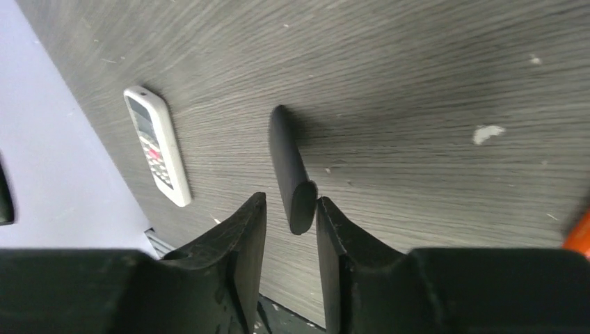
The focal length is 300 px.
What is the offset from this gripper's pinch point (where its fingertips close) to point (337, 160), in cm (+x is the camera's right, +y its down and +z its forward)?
(2.5, -2.1, 1.3)

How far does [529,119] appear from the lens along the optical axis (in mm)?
96

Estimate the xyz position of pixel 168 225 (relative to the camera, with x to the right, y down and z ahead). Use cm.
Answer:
(-21.1, 9.5, 49.3)

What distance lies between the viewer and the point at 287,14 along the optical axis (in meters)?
0.138

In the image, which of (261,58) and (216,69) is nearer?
(261,58)

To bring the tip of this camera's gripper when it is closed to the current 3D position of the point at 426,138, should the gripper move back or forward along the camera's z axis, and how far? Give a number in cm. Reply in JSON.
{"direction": "back", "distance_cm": 2.7}

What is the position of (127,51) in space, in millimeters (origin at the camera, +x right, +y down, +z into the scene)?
(-154, -106, 271)

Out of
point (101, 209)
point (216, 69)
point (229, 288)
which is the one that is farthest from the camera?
point (101, 209)

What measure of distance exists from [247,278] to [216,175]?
0.657 feet

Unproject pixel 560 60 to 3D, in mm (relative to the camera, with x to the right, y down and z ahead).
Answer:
(75, -30, 84)

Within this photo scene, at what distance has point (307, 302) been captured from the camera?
279mm

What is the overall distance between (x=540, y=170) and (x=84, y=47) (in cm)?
43.2

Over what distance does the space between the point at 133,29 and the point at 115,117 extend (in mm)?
194

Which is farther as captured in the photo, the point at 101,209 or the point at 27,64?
the point at 101,209

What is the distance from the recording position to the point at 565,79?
8.5 cm

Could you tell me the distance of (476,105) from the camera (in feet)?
0.340

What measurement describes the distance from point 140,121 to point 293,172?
0.218 metres

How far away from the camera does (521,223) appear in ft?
0.372

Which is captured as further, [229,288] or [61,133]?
[61,133]

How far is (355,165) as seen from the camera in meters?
0.155

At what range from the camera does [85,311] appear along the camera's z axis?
3.0 centimetres

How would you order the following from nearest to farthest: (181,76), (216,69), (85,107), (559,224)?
(559,224) < (216,69) < (181,76) < (85,107)

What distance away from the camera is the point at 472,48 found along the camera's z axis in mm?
97

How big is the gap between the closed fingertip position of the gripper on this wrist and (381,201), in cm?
4.7

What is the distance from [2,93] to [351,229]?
2.157 feet

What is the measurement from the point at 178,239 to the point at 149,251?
230 millimetres

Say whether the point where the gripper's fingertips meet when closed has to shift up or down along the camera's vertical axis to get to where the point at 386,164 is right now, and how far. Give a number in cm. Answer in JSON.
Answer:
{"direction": "up", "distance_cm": 1.8}
